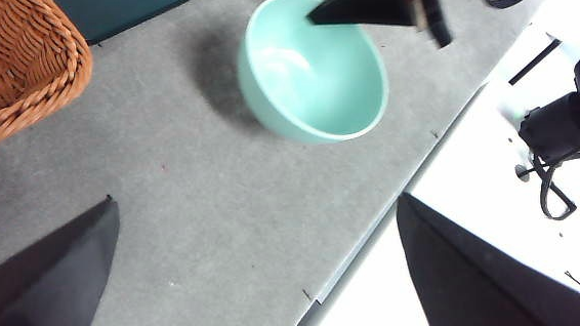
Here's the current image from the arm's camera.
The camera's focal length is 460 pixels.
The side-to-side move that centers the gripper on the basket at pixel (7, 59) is 0.174 m to the left.
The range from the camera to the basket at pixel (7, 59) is 0.321 m.
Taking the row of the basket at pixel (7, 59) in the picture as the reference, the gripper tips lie below it.
